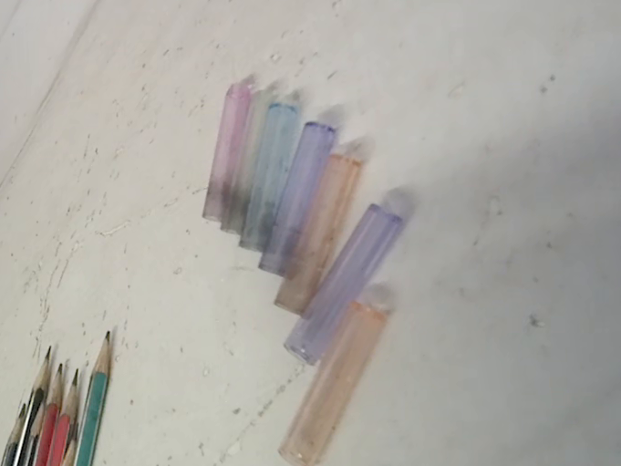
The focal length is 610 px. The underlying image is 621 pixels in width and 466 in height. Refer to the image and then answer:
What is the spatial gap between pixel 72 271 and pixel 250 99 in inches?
4.57

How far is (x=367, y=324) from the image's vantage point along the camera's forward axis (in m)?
0.187

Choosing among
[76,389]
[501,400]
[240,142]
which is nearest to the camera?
[501,400]

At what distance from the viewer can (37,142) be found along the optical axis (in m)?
0.318

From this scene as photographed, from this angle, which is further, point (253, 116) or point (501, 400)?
point (253, 116)

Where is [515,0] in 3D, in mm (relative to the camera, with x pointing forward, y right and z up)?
(191, 49, 56)

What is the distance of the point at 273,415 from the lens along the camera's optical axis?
19.9 cm

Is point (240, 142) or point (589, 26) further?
point (240, 142)

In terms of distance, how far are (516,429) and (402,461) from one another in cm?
2.8

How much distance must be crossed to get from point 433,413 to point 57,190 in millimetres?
207

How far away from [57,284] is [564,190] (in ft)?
0.677

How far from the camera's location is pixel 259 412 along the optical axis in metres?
0.203

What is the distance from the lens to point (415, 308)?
18.5 centimetres

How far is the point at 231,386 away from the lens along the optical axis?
21.0cm

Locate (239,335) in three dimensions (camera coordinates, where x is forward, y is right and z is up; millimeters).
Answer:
(213, -24, -32)

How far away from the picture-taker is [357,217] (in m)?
0.198

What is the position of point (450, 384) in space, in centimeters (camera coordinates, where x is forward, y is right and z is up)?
(17.5, 3.2, -3.6)

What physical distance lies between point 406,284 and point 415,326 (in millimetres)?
11

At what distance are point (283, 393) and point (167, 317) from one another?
5.9 centimetres

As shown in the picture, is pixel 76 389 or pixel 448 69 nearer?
pixel 448 69

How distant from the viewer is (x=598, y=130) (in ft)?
0.568

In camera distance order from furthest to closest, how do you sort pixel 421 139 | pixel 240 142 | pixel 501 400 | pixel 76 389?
1. pixel 76 389
2. pixel 240 142
3. pixel 421 139
4. pixel 501 400

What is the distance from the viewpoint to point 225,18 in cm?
25.4
